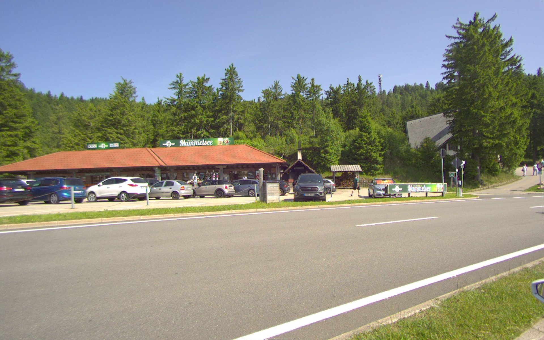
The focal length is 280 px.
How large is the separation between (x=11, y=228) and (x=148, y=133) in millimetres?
71874

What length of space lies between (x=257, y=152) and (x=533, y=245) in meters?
31.1

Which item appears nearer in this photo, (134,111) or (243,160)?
(243,160)

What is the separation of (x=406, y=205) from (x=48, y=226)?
41.9 feet

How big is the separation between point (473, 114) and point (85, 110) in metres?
68.3

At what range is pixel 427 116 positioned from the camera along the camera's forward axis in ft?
221

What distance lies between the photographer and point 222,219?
27.5 feet

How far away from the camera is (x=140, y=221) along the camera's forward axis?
7.91 metres

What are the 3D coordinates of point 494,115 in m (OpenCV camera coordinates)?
(25.18, -6.26, 31.86)

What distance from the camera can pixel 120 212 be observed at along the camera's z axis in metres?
8.46

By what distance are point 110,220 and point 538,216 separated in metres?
14.2

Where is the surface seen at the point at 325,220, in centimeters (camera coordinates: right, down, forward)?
(153, 141, 837)

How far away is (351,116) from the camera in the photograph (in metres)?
74.6

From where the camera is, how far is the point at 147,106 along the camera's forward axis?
74.4 meters

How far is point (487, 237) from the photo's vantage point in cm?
667

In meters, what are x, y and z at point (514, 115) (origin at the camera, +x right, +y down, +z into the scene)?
(30.93, -7.01, 35.80)

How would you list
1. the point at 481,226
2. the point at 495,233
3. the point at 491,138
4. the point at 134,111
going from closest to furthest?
the point at 495,233, the point at 481,226, the point at 491,138, the point at 134,111

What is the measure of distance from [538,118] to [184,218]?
279ft

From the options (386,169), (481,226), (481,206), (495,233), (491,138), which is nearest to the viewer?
(495,233)

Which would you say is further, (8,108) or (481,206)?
(8,108)

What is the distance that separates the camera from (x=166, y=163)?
113 feet

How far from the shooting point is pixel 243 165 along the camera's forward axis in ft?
120

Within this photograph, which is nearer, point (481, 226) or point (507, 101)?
point (481, 226)
